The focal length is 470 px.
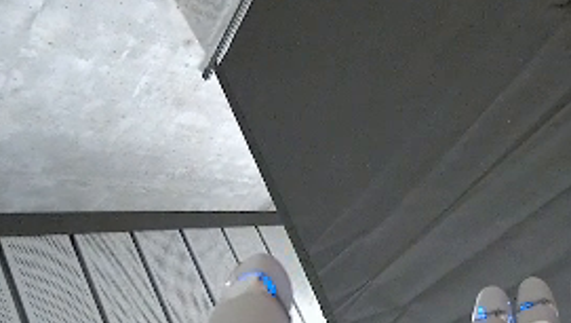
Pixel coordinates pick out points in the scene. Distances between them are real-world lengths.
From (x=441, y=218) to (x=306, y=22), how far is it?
56.4 centimetres

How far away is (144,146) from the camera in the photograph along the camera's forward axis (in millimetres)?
1693

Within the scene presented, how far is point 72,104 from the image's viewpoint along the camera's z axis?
1.46 metres

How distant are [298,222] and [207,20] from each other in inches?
22.81

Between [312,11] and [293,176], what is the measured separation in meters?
0.35

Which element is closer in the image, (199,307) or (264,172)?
(264,172)

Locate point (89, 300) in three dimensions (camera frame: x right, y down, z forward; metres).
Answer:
(-0.591, 0.413, 1.612)

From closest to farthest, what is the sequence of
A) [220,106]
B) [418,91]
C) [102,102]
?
[418,91]
[102,102]
[220,106]

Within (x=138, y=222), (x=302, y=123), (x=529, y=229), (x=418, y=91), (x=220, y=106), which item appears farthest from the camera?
(x=138, y=222)

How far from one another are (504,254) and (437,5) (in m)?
0.45

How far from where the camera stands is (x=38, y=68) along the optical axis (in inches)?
52.81

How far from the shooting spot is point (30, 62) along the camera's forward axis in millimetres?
1321

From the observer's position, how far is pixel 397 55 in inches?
38.51

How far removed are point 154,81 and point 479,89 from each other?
98.0 cm

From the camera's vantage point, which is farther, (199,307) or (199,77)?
(199,307)

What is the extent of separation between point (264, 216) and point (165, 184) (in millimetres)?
582

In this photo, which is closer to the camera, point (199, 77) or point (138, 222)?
point (199, 77)

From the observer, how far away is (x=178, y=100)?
63.16 inches

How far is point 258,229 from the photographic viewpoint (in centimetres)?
226.4

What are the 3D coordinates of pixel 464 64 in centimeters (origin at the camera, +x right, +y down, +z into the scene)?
(33.2, -16.7, 85.5)

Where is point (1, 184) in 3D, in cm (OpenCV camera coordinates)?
(-76.7, 8.2, 156.7)

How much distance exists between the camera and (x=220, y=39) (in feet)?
4.87

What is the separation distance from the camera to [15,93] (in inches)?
54.02
